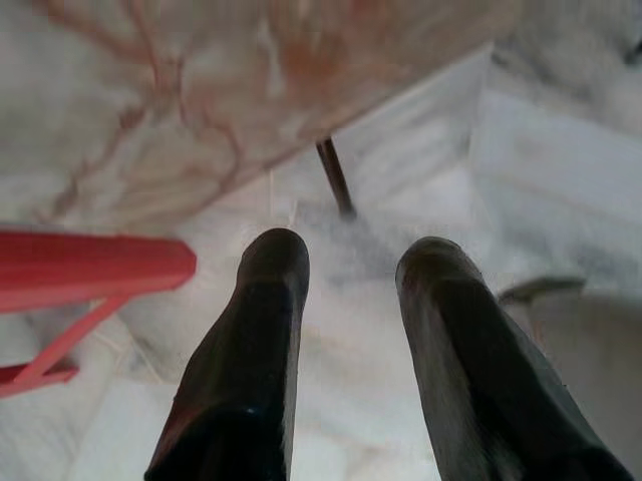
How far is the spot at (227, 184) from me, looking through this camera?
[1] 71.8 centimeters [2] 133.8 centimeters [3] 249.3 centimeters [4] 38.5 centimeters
4

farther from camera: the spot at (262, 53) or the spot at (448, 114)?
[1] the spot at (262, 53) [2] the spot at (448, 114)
2

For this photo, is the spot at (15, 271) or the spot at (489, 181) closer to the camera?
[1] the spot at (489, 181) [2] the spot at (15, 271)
2

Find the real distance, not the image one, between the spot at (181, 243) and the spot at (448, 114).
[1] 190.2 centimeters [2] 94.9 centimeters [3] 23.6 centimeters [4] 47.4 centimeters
4

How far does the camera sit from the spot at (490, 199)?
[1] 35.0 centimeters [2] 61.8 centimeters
2

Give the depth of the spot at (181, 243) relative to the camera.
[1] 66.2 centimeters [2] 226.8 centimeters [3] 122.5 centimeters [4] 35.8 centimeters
1

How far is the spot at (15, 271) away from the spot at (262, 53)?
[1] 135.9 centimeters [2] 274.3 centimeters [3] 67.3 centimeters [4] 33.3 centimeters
4

